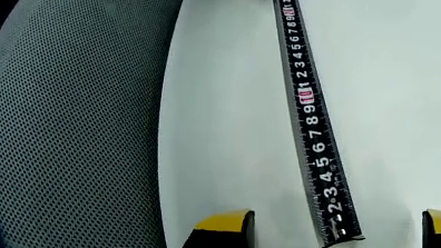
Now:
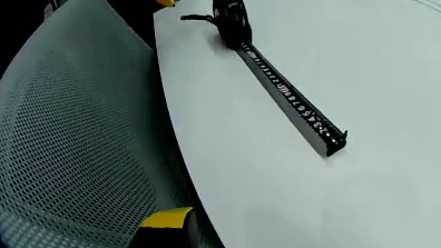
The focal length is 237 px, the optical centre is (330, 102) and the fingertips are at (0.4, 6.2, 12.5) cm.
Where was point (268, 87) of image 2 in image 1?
[290, 74]
